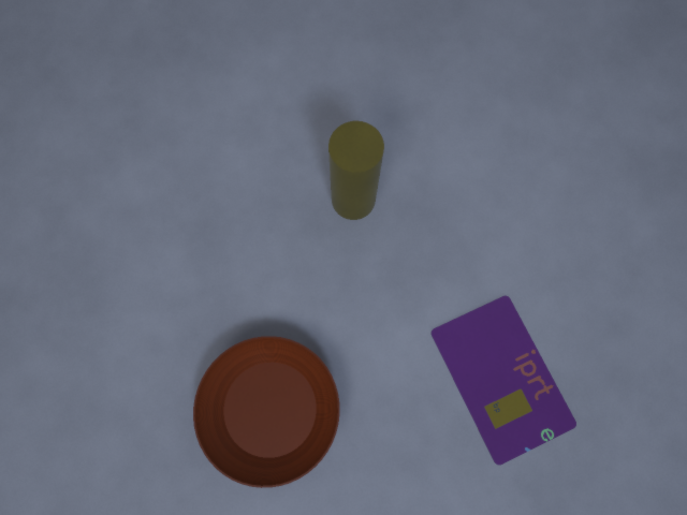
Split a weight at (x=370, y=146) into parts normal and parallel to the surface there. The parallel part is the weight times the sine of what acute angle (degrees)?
Roughly 0 degrees.
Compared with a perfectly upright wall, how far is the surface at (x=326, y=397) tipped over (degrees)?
Roughly 40 degrees.
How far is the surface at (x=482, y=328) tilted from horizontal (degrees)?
Roughly 0 degrees.
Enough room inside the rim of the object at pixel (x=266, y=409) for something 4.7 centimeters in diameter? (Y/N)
Y.
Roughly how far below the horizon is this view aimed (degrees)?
Roughly 76 degrees.
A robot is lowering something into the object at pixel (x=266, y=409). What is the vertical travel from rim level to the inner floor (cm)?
Roughly 1.5 centimeters.
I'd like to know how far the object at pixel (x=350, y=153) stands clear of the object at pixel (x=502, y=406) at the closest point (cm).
Roughly 8.2 centimeters.
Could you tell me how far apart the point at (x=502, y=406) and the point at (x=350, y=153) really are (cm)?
Roughly 17.3 centimeters.
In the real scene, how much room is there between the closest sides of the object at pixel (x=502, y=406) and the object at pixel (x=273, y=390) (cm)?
Roughly 6.8 centimeters.
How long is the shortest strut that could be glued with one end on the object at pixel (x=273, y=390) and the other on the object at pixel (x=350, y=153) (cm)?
Roughly 8.5 centimeters.
